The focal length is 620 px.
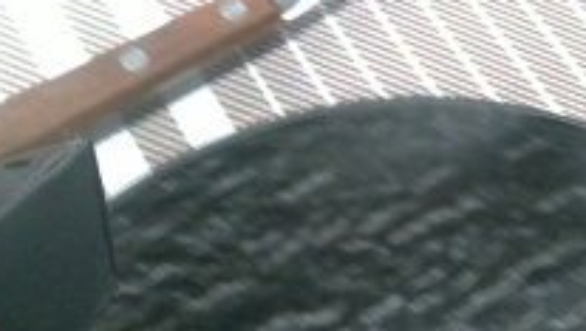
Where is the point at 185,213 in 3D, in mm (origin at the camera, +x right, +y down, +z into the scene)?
(-21, 10, 129)

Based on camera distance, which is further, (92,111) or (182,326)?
(92,111)

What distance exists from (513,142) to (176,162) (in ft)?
0.236

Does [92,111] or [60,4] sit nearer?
[92,111]

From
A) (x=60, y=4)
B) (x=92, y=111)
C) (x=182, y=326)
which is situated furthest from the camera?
(x=60, y=4)

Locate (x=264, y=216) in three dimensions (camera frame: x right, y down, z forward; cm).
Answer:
(-0.6, 1.1, 13.1)

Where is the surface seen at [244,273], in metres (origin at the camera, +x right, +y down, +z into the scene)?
(-0.010, 0.022, 0.128)

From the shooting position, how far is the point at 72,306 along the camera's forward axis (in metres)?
0.081

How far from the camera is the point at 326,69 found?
0.166 metres

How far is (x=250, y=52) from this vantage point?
0.556ft

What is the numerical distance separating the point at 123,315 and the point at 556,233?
92 millimetres

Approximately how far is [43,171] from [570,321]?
0.342 ft

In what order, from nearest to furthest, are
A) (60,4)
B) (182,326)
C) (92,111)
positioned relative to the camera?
1. (182,326)
2. (92,111)
3. (60,4)

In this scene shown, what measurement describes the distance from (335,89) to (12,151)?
3.05 inches

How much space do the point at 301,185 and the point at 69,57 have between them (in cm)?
7.8

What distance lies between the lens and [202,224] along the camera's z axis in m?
0.129

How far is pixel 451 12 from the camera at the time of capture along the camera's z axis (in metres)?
0.172

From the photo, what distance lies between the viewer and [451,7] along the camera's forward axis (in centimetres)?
17.2

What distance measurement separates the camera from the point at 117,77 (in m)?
0.155

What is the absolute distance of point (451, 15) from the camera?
17.1 cm

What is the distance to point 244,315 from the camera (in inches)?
4.95

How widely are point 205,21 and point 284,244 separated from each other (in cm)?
6.3

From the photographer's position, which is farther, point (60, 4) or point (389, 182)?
point (60, 4)
